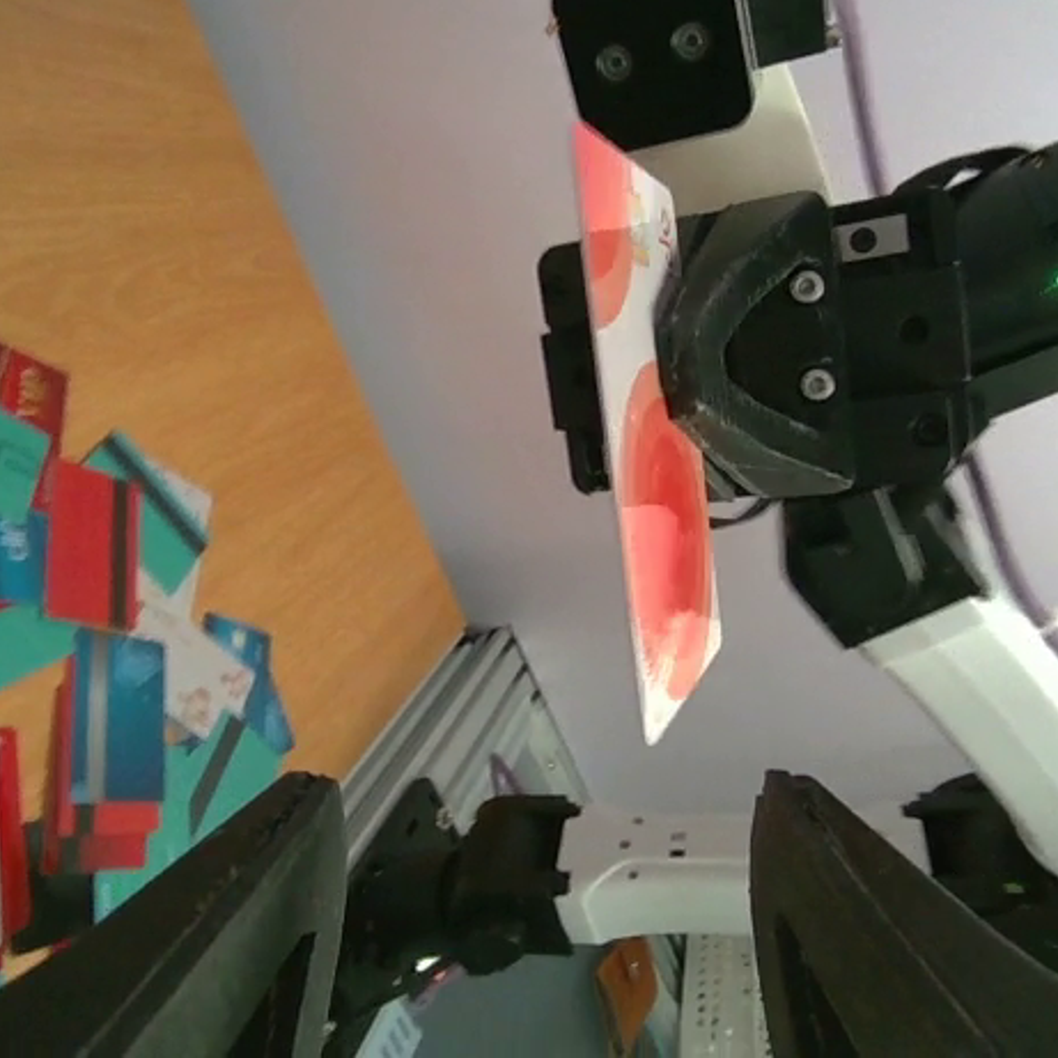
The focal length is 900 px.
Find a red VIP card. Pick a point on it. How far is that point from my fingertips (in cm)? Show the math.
Where the fingertips would meet: at (547, 818), depth ~ 9.5 cm
Red VIP card: at (97, 508), depth ~ 47.7 cm
Forward = object depth - fingertip depth = 47.7 - 9.5 = 38.2 cm
Right of the fingertips ~ -23.7 cm
Down from the fingertips ~ -3.0 cm
Distance = sqrt(forward**2 + right**2 + down**2) = sqrt(38.2**2 + (-23.7)**2 + (-3.0)**2) = 45.1 cm
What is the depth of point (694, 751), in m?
0.845
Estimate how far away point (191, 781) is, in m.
0.481
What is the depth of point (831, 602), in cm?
31.8
